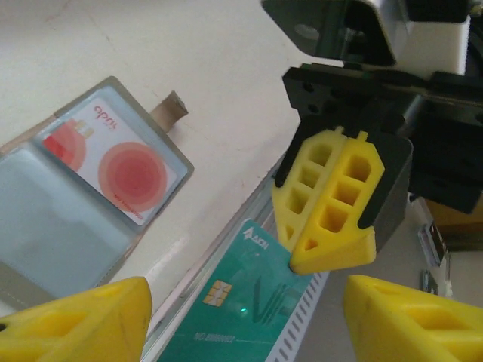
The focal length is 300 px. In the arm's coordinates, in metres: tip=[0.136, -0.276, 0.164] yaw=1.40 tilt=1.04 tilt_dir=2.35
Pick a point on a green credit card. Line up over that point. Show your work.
Green credit card: at (241, 302)
Where the gripper would land: (223, 290)
Error right in the image ≈ 0.012 m
Error up in the image ≈ -0.005 m
Image right, in the arm's axes = (cos(yaw), sin(yaw)) = (cos(1.40), sin(1.40)) = (0.170, 0.985)
Image up, in the arm's axes = (-sin(yaw), cos(yaw)) = (-0.985, 0.170)
Move = error right × image right + error up × image up = 0.012 × (0.170, 0.985) + (-0.005) × (-0.985, 0.170) = (0.007, 0.011) m
Target = tip + move = (0.136, -0.276) + (0.007, 0.011) = (0.143, -0.265) m
Distance to move = √(0.007² + 0.011²) = 0.013 m
Already lined up (within 0.02 m)? 0.013 < 0.02, so yes
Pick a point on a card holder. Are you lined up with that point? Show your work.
Card holder: at (53, 233)
Where the gripper would land: (223, 290)
Error right in the image ≈ -0.028 m
Error up in the image ≈ 0.033 m
Image right, in the arm's axes = (cos(yaw), sin(yaw)) = (cos(1.40), sin(1.40)) = (0.170, 0.985)
Image up, in the arm's axes = (-sin(yaw), cos(yaw)) = (-0.985, 0.170)
Move = error right × image right + error up × image up = -0.028 × (0.170, 0.985) + 0.033 × (-0.985, 0.170) = (-0.037, -0.022) m
Target = tip + move = (0.136, -0.276) + (-0.037, -0.022) = (0.099, -0.298) m
Distance to move = √((-0.037)² + (-0.022)²) = 0.043 m
Lined up (within 0.02 m)? 0.043 ≥ 0.02, so no
